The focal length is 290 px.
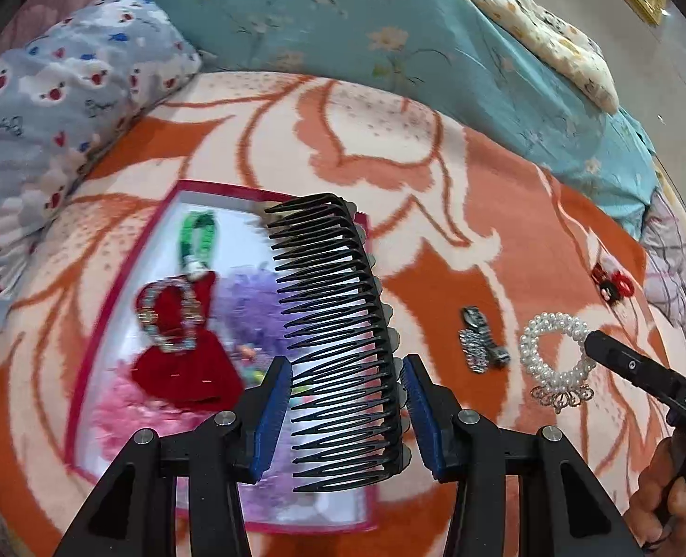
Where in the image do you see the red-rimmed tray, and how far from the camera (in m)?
(122,277), 0.208 m

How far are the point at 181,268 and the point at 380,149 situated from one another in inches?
14.16

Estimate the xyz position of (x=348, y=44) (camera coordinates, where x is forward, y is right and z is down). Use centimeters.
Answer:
(41.4, 0.8, -43.3)

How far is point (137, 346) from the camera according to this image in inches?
7.99

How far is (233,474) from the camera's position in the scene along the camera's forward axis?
0.195 feet

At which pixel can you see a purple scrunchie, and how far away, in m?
[249, 296], 0.224 m

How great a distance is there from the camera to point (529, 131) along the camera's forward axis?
1.664 ft

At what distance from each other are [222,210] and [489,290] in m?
0.36

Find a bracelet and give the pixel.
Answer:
(179, 343)

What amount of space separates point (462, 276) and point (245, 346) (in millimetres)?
290

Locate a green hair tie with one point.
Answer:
[198,235]

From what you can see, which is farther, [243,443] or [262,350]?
[262,350]

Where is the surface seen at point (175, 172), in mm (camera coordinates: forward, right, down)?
(333, -227, -146)

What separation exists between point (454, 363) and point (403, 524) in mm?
176

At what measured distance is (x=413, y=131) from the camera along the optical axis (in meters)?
0.48

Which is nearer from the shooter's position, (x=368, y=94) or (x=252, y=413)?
(x=252, y=413)

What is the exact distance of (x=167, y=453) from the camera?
0.06 m

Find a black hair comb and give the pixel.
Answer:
(339, 334)

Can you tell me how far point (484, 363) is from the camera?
0.30 m

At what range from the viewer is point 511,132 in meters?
0.51

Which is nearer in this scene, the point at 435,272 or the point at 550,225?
the point at 435,272

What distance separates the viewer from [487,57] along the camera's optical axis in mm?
401
